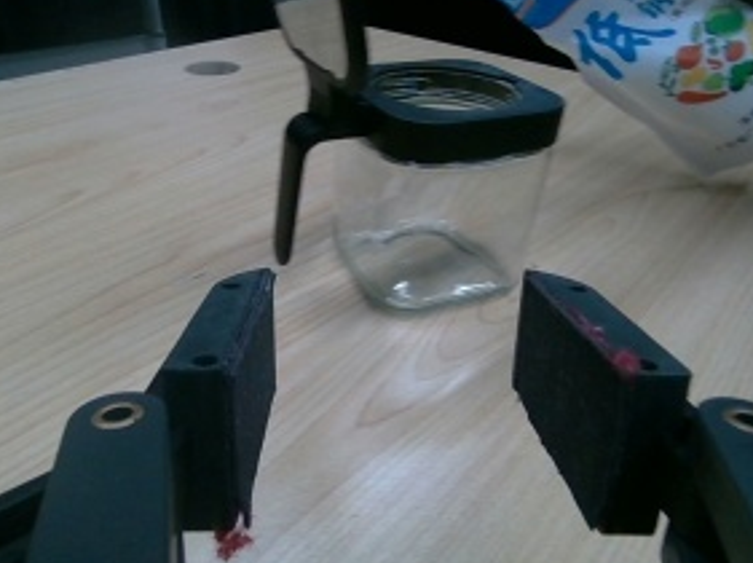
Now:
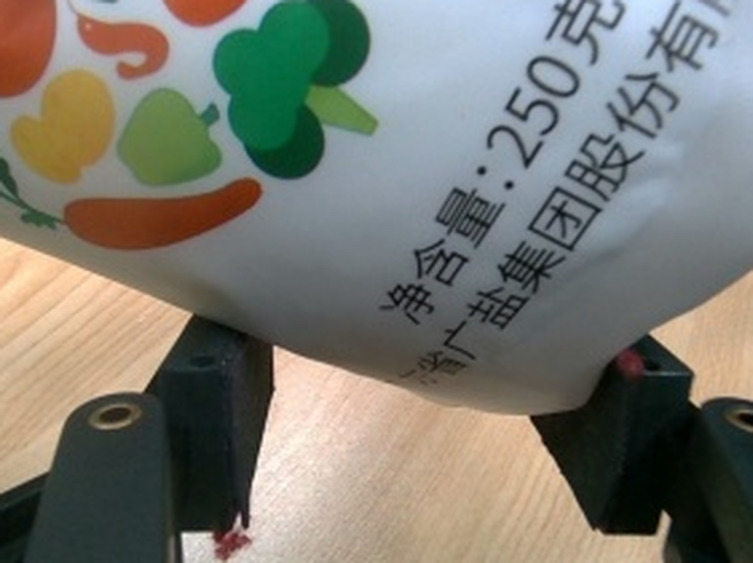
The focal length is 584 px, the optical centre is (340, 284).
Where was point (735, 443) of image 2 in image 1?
on the gripper
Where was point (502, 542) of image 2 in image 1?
out of view
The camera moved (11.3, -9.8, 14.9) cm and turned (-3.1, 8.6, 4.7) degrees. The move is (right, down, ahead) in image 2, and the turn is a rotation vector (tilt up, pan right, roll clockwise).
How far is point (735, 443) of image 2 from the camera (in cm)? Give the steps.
Same point in image 1: it moves with the camera, so can't triangulate
Depth by eye ≈ 6.1 cm
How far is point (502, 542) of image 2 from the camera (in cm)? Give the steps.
Same point in image 1: out of view, so can't triangulate
Depth by eye ≈ 14.5 cm
